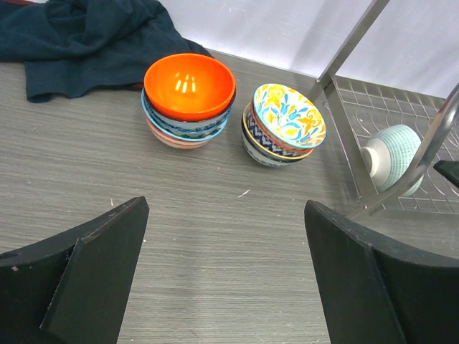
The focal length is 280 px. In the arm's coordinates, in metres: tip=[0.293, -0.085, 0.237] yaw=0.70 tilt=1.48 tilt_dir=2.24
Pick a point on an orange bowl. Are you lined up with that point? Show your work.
Orange bowl: pixel (190, 87)
Where the gripper would land if lowered vertically: (171, 290)
Error right in the image ≈ -0.016 m (measured parallel to the ground, though from here the point appears right of the landing spot)
Error up in the image ≈ 0.234 m
Image right, in the arm's axes = (cos(yaw), sin(yaw)) = (cos(0.70), sin(0.70)) = (0.765, 0.644)
Image up, in the arm's axes = (-sin(yaw), cos(yaw)) = (-0.644, 0.765)
Move = error right × image right + error up × image up = -0.016 × (0.765, 0.644) + 0.234 × (-0.644, 0.765) = (-0.163, 0.169) m
Target = tip + move = (0.293, -0.085) + (-0.163, 0.169) = (0.130, 0.084) m
Length of the move = √((-0.163)² + 0.169²) = 0.235 m
Lined up (within 0.02 m)? 0.235 ≥ 0.02, so no
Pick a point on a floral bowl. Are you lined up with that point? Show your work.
Floral bowl: pixel (289, 116)
Where the gripper would land if lowered vertically: (171, 290)
Error right in the image ≈ 0.151 m
Error up in the image ≈ 0.263 m
Image right, in the arm's axes = (cos(yaw), sin(yaw)) = (cos(0.70), sin(0.70)) = (0.765, 0.644)
Image up, in the arm's axes = (-sin(yaw), cos(yaw)) = (-0.644, 0.765)
Move = error right × image right + error up × image up = 0.151 × (0.765, 0.644) + 0.263 × (-0.644, 0.765) = (-0.054, 0.298) m
Target = tip + move = (0.293, -0.085) + (-0.054, 0.298) = (0.239, 0.213) m
Length of the move = √((-0.054)² + 0.298²) = 0.303 m
Lined up (within 0.02 m)? 0.303 ≥ 0.02, so no
